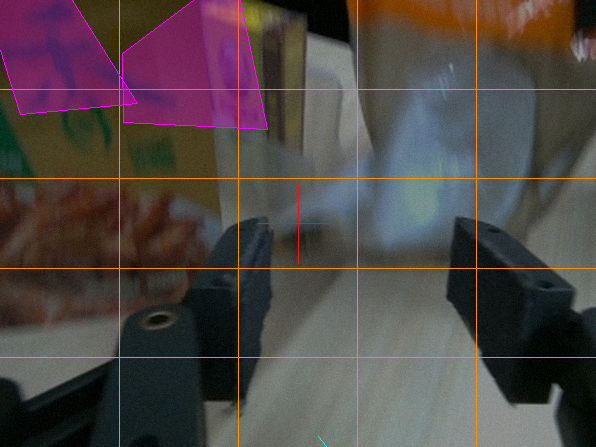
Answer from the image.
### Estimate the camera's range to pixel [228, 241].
9.2 centimetres

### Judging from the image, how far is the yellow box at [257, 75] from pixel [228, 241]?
15.0 centimetres

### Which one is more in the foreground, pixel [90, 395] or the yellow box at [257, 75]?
pixel [90, 395]

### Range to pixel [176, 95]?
13.3 centimetres

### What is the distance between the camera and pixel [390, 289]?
24.4 centimetres

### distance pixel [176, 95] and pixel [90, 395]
9.7 centimetres

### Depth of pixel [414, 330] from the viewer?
22.5 centimetres

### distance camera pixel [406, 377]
20.6 centimetres

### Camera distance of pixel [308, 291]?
24.0 centimetres

